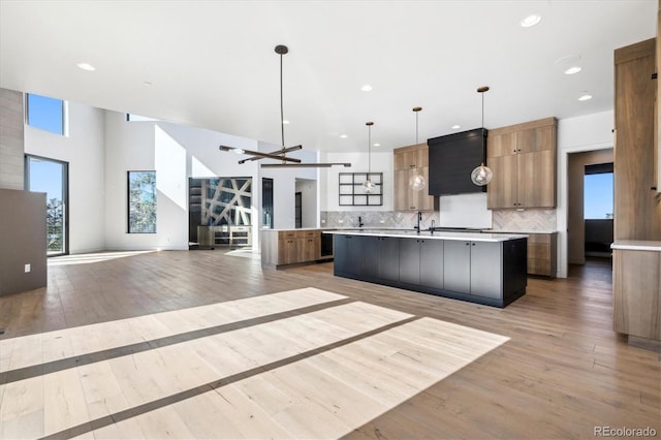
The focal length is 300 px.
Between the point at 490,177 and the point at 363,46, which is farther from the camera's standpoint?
the point at 490,177

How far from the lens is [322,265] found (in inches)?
287

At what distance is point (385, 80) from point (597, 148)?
4379mm

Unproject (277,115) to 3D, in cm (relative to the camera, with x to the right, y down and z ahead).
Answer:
(-101, -199, 569)

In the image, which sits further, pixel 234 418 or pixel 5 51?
pixel 5 51

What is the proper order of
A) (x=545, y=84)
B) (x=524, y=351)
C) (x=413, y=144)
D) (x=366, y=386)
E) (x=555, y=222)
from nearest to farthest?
(x=366, y=386) → (x=524, y=351) → (x=545, y=84) → (x=555, y=222) → (x=413, y=144)

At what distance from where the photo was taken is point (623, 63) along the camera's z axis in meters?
3.26

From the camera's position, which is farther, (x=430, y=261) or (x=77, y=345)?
(x=430, y=261)

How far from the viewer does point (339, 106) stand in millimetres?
5266

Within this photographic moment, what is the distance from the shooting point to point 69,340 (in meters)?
2.73

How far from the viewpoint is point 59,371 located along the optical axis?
2172 millimetres

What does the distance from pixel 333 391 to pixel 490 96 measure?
4.86 meters

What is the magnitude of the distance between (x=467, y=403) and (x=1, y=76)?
21.3 feet

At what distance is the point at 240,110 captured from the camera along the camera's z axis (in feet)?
17.8

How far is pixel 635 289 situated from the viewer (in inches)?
101

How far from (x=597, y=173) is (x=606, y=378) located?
30.4 feet

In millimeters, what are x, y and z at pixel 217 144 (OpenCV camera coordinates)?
(-3896, -2615, 10320)

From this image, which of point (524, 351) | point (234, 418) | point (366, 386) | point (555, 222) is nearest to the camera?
point (234, 418)

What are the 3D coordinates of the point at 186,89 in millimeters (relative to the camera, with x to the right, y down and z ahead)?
(-2162, -1961, 4496)

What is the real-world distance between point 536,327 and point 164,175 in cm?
1063

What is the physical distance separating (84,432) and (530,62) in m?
5.24

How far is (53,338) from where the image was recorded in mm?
2781

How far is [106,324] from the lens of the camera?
3125 millimetres
